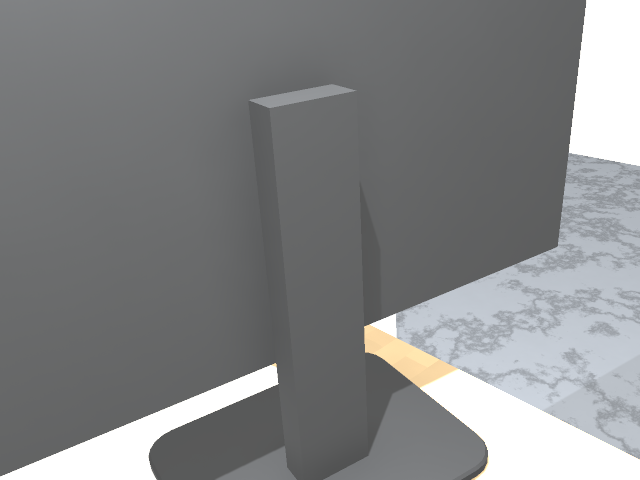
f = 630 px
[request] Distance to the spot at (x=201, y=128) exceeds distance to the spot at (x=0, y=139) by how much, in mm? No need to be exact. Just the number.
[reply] 50
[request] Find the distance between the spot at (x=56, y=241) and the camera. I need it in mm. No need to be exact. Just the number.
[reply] 318
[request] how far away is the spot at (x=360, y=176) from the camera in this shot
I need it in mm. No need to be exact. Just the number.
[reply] 408
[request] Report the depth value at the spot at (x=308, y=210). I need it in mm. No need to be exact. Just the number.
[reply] 362
